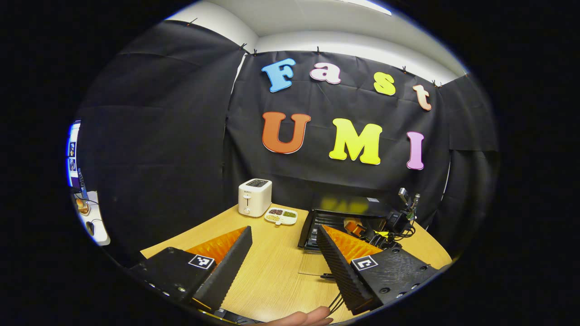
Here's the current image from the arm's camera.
**Give me the direct distance from the spot at (172, 176) to the toaster at (255, 197). [centimetres]**
49.7

**Please verify whether the lens is less than 150 centimeters from the small snack dish at (281, 215). Answer yes or no.**
Yes

**What's the range from the camera to the spot at (192, 148), in centimetres?**
68.2

